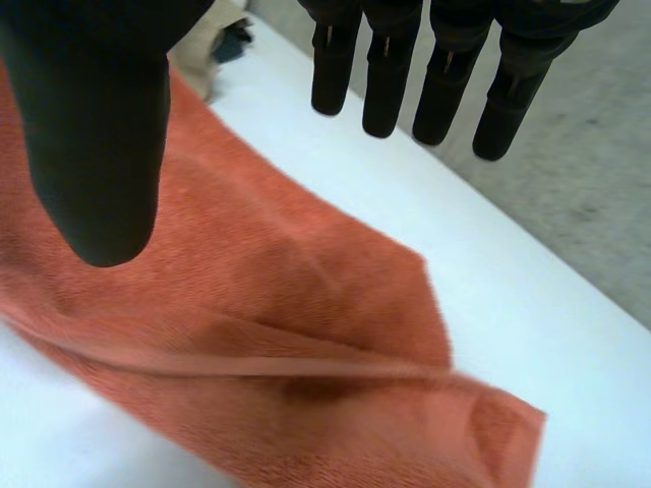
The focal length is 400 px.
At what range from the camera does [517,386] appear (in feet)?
1.165

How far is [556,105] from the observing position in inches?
21.56

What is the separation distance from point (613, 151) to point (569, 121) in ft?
0.225

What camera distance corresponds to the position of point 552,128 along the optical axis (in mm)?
558

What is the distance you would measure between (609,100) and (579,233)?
7.07 inches

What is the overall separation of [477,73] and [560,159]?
17.7 cm

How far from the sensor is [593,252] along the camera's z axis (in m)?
0.560

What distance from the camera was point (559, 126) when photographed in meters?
0.552

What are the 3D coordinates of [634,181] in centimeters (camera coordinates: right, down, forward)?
(40.3, -7.6, 51.2)

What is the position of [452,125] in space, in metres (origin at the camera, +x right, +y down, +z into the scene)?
(0.211, -0.187, 0.649)

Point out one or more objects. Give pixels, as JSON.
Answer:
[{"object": "towel", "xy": [254, 304]}]

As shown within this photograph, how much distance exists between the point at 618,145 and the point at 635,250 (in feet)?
0.461

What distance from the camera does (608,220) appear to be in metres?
0.539

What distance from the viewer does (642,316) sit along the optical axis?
0.536m

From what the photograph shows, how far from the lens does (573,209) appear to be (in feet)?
1.852
